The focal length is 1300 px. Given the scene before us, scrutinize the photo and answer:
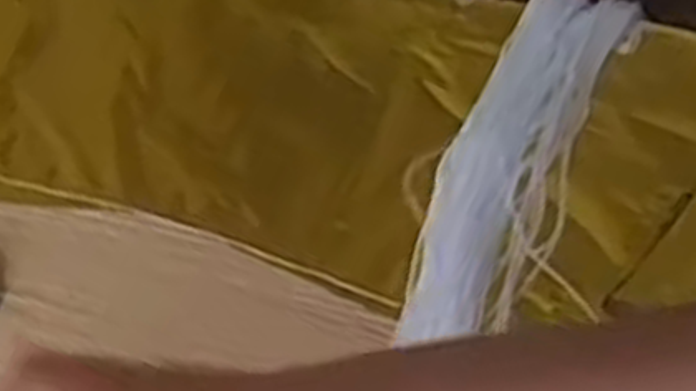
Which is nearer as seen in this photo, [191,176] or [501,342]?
[501,342]

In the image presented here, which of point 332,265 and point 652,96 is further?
point 652,96

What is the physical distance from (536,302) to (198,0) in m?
0.18

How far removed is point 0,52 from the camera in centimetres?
51.0

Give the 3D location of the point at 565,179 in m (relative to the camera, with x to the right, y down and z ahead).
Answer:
(0.082, -0.006, 0.493)

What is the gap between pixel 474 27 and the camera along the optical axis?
0.54 metres

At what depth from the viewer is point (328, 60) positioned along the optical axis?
20.59 inches

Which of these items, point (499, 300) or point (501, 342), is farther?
point (499, 300)

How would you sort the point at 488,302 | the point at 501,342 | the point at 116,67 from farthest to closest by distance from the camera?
the point at 116,67
the point at 488,302
the point at 501,342

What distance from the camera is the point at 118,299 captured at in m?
0.46

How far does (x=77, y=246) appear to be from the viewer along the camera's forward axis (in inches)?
18.66

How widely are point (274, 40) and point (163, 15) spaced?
45 millimetres

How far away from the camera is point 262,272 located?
46.9 centimetres

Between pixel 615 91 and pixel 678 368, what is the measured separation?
0.756 feet

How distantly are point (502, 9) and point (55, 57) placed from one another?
0.19 meters

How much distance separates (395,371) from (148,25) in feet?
0.88

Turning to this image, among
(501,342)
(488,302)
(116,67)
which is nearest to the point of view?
(501,342)

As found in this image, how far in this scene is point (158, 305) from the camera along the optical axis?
18.21 inches

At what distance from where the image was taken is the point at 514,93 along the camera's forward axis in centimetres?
51.1

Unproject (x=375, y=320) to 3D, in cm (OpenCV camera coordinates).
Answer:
(1.0, 4.4, 45.9)

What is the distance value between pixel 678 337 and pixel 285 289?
180 millimetres

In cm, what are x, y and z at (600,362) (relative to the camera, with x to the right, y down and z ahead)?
(5.8, 3.9, 30.1)

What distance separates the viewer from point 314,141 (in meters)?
0.50
